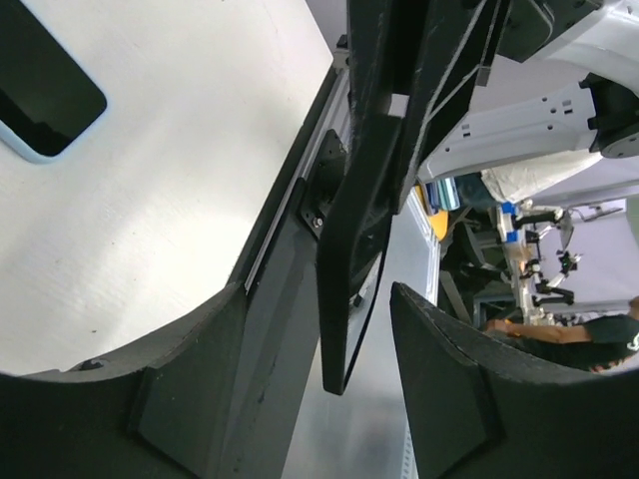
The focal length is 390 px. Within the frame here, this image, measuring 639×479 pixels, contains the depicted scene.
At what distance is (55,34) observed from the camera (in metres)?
0.278

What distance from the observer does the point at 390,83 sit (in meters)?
0.174

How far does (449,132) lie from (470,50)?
3.6 centimetres

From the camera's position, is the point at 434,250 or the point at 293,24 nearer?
the point at 293,24

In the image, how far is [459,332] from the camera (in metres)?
0.094

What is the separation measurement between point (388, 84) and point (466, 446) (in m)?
0.146

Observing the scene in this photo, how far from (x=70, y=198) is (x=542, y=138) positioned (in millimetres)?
457

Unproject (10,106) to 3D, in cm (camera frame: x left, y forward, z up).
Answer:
(19.2, 23.9, 8.6)

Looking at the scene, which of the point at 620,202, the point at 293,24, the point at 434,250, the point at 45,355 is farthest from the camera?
the point at 620,202

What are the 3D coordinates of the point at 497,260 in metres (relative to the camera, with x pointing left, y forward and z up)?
(-1.425, 3.168, -0.123)

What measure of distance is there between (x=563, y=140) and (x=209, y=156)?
1.246ft

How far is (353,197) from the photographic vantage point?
12.5 cm

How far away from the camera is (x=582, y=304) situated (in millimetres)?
3766

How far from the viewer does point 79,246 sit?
0.892ft

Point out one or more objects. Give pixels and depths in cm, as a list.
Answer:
- light-blue phone case (45, 100): 25.7 cm

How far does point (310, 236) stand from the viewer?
0.528 meters

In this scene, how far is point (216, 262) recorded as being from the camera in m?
0.381

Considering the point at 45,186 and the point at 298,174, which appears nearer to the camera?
the point at 45,186
